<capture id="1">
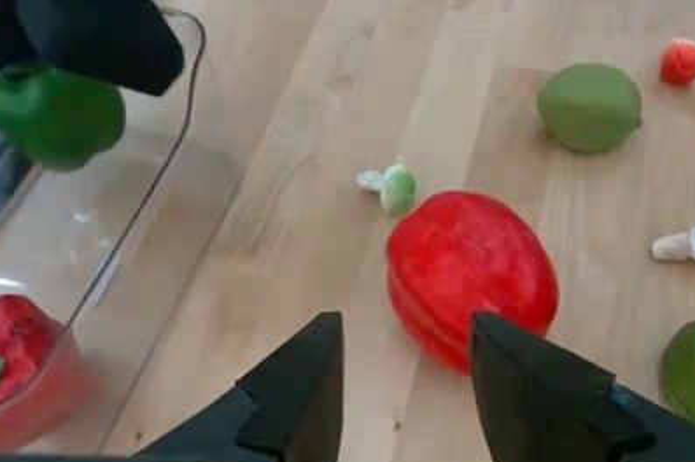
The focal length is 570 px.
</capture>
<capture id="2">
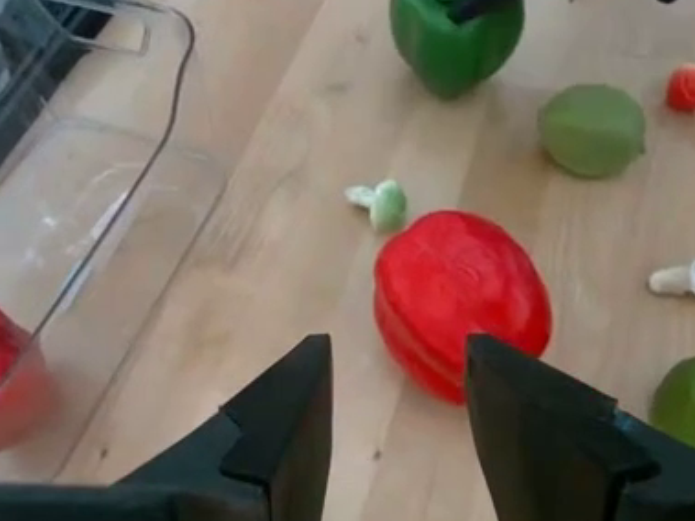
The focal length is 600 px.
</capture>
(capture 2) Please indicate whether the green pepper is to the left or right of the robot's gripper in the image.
right
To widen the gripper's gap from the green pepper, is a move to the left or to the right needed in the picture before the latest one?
right
